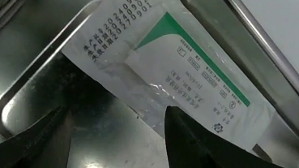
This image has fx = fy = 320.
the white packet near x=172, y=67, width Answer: ~6.0 cm
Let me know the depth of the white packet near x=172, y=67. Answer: ~17.4 cm
